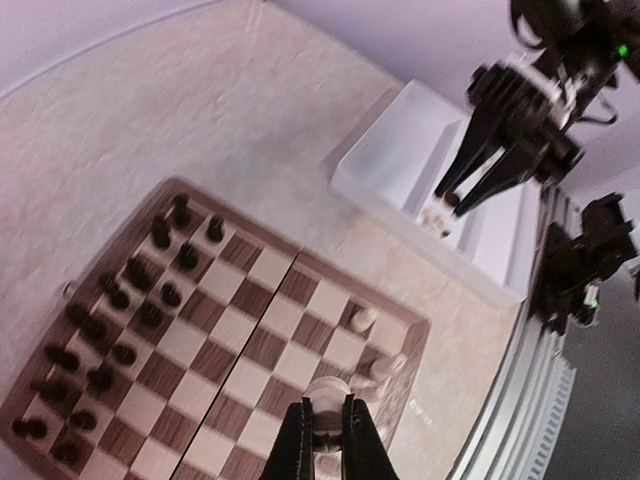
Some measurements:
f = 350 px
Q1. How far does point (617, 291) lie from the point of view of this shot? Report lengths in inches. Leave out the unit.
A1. 19.3

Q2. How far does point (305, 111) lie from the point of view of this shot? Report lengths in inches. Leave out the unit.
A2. 17.7

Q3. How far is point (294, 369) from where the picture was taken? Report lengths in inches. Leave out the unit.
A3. 10.4

